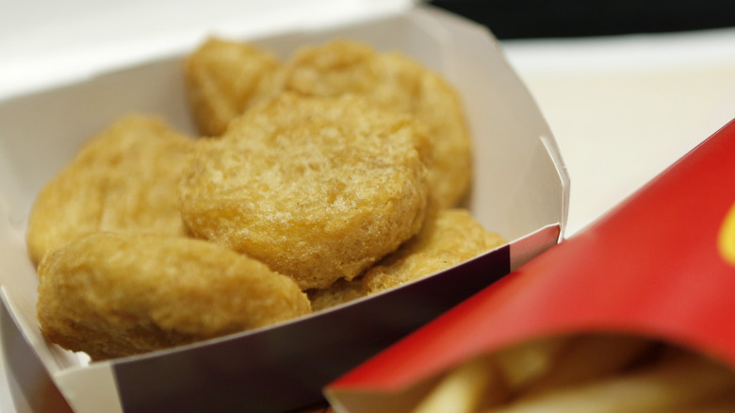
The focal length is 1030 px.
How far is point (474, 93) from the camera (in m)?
0.25
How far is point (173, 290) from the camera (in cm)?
17.0
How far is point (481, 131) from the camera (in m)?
0.25
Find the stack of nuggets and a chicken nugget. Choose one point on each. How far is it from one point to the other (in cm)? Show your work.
Stack of nuggets: pixel (253, 202), depth: about 19.9 cm
Chicken nugget: pixel (155, 293), depth: about 17.0 cm
Offset across the image: about 2.0 cm
Depth offset = 19.9 - 17.0 = 2.9 cm
Distance = sqrt(offset across the image^2 + depth offset^2) = sqrt(2.0^2 + 2.9^2) = 3.5 cm
